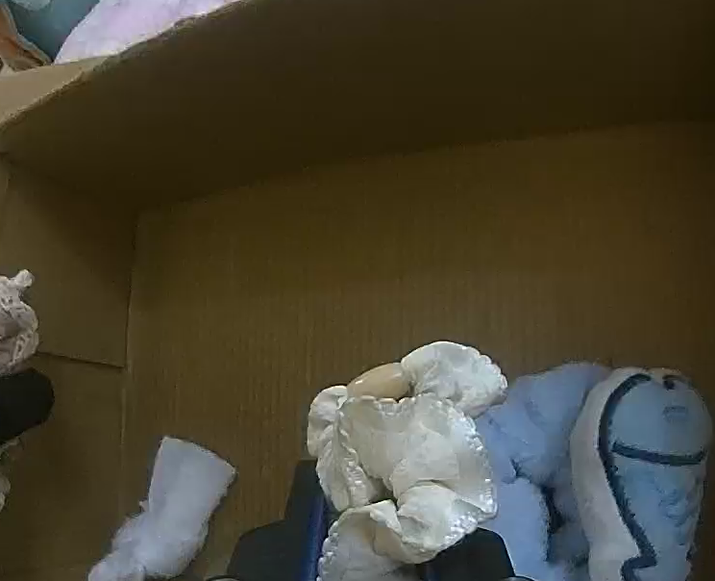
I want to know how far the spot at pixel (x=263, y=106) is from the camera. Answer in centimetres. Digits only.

19.6

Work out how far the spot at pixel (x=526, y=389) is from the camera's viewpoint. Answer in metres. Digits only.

0.168

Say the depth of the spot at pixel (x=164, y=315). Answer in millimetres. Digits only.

270

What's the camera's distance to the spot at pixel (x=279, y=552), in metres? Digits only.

0.085

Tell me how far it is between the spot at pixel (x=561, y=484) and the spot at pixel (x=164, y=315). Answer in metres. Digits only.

0.195

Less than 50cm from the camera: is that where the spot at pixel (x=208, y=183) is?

yes

